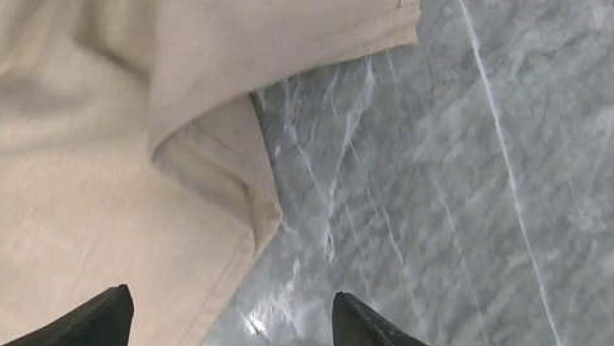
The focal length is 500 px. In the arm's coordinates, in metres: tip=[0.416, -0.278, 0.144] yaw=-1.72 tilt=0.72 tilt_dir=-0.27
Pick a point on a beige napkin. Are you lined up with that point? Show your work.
Beige napkin: at (93, 157)
Going straight down, the gripper lands at: (217, 237)
Offset right in the picture ≈ -0.063 m
Offset up in the picture ≈ 0.042 m
Picture right, in the arm's axes = (cos(yaw), sin(yaw)) = (cos(-1.72), sin(-1.72)) = (-0.149, -0.989)
Picture up, in the arm's axes = (-sin(yaw), cos(yaw)) = (0.989, -0.149)
Move = offset right * picture right + offset up * picture up = -0.063 * (-0.149, -0.989) + 0.042 * (0.989, -0.149) = (0.051, 0.056) m
Target = tip + move = (0.416, -0.278) + (0.051, 0.056) = (0.467, -0.222) m
Distance to move = sqrt(0.051^2 + 0.056^2) = 0.076 m
Lined up (within 0.02 m)? 0.076 >= 0.02, so no
